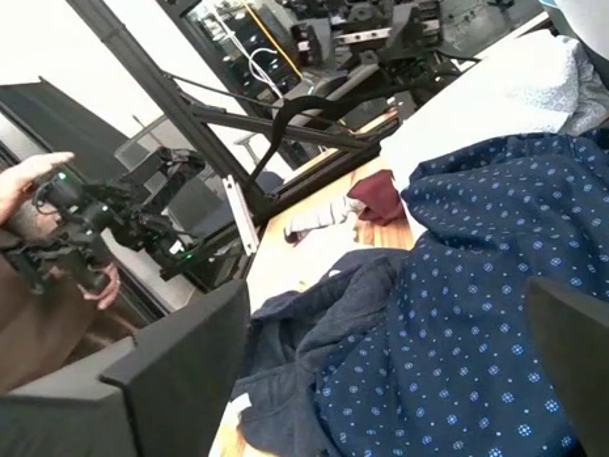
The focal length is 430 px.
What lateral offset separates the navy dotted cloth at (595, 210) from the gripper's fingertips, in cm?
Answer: right 11.8 cm
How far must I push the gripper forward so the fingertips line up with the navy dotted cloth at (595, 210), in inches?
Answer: approx. 4.6 in
